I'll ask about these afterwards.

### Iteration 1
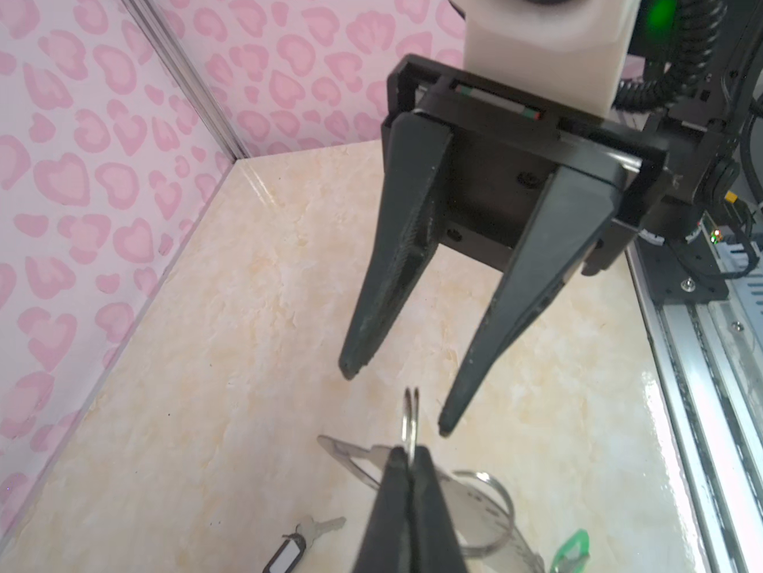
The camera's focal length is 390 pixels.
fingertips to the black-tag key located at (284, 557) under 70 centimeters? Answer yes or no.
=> Yes

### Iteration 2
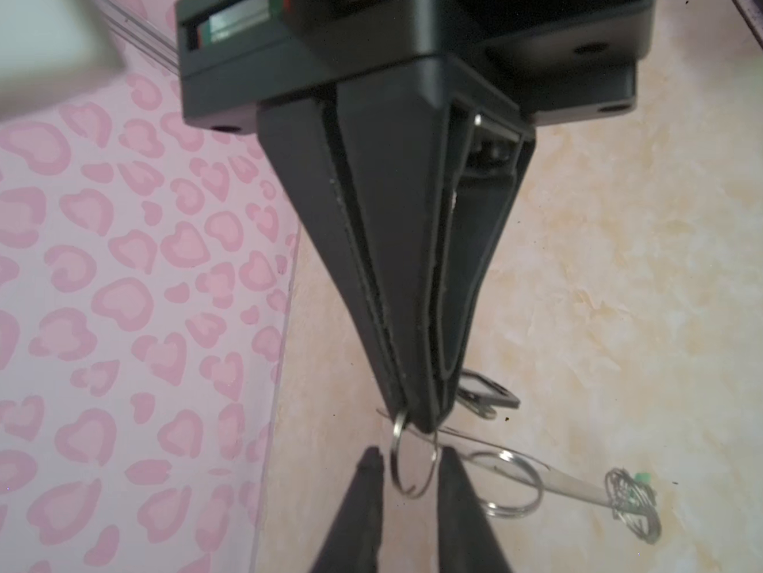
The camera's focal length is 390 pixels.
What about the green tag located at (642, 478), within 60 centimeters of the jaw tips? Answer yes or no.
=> Yes
